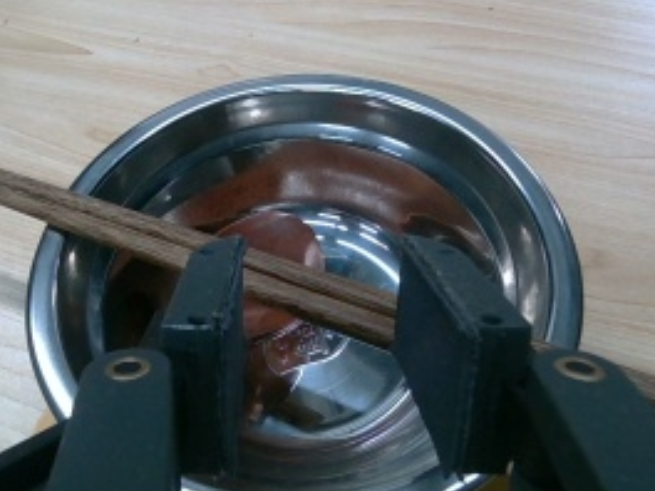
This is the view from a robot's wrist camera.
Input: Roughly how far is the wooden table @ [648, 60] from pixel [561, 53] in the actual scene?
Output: Approximately 3.7cm
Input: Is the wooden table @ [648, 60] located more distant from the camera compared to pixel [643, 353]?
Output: Yes
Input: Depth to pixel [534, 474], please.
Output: Approximately 7.3cm
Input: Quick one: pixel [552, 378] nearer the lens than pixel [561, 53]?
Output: Yes
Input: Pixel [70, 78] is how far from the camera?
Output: Approximately 25.9cm
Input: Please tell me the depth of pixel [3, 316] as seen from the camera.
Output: Approximately 18.0cm
